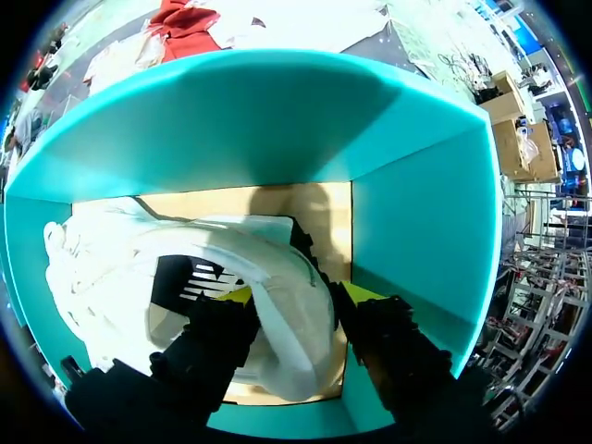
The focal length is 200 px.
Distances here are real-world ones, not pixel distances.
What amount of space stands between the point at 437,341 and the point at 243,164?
5.24 inches

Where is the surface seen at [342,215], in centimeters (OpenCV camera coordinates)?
(3.9, 0.2, 16.8)

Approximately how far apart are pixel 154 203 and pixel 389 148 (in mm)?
187

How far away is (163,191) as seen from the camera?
0.445 feet

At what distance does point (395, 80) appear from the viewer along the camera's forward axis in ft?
0.108

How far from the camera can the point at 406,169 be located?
0.300 feet

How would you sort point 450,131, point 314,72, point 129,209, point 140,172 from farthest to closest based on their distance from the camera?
point 129,209 > point 140,172 > point 450,131 > point 314,72

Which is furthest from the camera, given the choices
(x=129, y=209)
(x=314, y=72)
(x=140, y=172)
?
(x=129, y=209)

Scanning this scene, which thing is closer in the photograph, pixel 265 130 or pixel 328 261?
pixel 265 130

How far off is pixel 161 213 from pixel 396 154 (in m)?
0.186

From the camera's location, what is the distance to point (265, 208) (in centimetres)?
15.8

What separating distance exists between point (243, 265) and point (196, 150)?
5.3 cm

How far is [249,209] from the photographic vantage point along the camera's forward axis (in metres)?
0.157

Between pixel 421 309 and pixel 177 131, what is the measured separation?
13.2 centimetres

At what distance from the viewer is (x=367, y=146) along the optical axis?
7.8 centimetres

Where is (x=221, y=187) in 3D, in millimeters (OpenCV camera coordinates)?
(-61, -21, 147)

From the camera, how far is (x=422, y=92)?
0.035 meters

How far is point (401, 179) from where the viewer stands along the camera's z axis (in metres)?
0.097

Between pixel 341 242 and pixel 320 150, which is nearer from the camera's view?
pixel 320 150

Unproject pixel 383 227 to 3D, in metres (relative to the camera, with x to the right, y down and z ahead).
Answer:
(0.056, 0.009, 0.120)

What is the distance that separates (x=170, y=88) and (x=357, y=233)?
0.517 feet

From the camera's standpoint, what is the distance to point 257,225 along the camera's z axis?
145mm
